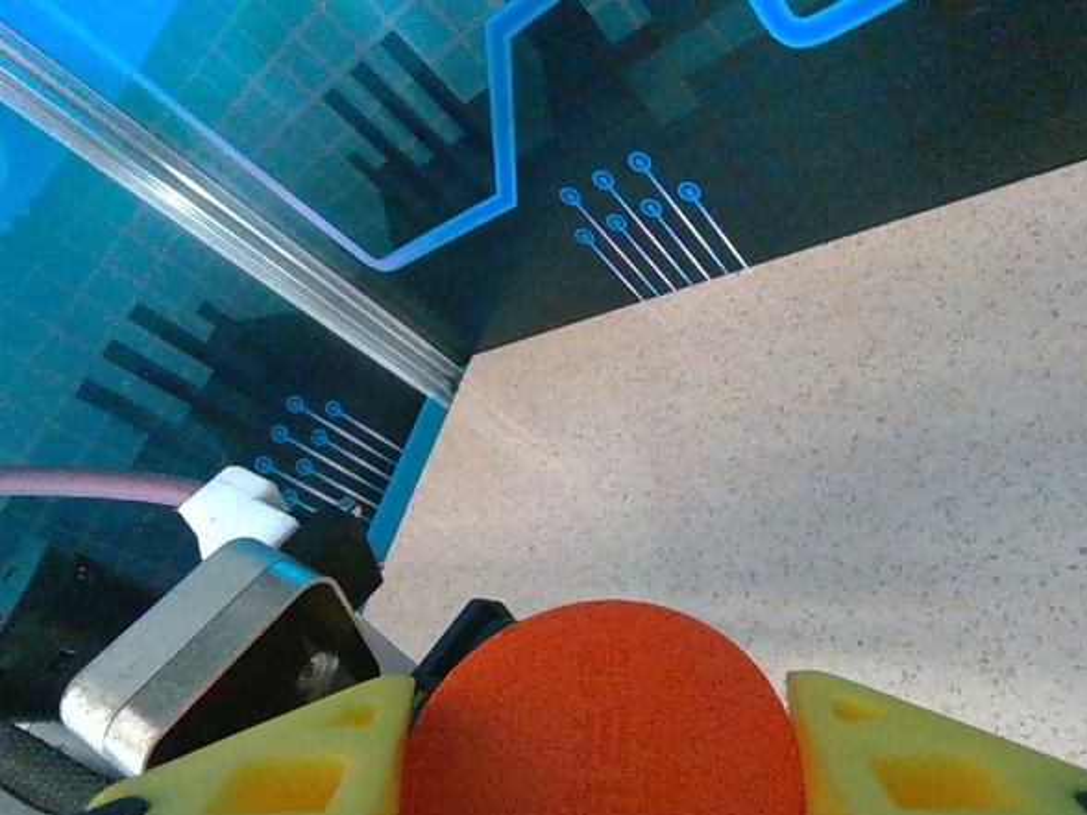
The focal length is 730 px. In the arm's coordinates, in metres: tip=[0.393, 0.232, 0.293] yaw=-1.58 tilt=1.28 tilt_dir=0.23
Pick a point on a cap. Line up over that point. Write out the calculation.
Cap: at (601, 749)
Spot straight below the gripper: (605, 719)
Offset right in the picture ≈ 0.008 m
Offset up in the picture ≈ -0.009 m
Picture right, in the arm's axes = (cos(yaw), sin(yaw)) = (cos(-1.58), sin(-1.58)) = (-0.009, -1.000)
Picture up, in the arm's axes = (-sin(yaw), cos(yaw)) = (1.000, -0.009)
Move = offset right × picture right + offset up × picture up = 0.008 × (-0.009, -1.000) + (-0.009) × (1.000, -0.009) = (-0.009, -0.008) m
New position = tip + move = (0.393, 0.232) + (-0.009, -0.008) = (0.384, 0.224) m
Length of the move = √((-0.009)² + (-0.008)²) = 0.012 m
Lined up already (within 0.02 m)? 0.012 < 0.02, so yes
